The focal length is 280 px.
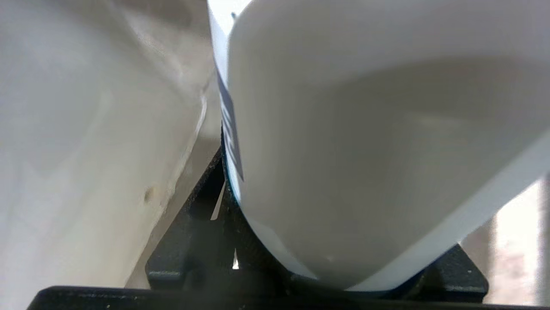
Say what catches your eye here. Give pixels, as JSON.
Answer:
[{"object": "white bottle", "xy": [369, 108]}]

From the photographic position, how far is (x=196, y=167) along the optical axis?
13.60 inches

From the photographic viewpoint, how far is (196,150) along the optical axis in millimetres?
351

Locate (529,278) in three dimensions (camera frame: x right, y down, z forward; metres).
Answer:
(0.247, 0.119, 0.265)

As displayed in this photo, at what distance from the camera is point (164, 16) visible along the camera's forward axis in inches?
14.75

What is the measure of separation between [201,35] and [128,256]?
0.286 meters

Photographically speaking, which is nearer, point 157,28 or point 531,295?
point 531,295

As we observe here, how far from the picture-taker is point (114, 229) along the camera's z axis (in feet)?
0.887

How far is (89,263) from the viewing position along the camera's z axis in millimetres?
254

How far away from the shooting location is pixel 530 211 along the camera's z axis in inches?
11.13

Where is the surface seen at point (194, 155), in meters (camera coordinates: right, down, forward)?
(-0.103, 0.000, 0.349)

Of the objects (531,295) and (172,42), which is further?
(172,42)

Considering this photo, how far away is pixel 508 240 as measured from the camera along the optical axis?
0.278 metres

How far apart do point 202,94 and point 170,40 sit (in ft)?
0.283

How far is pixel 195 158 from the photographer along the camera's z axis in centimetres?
34.8

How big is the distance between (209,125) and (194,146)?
3.4cm

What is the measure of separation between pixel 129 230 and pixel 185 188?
0.079m
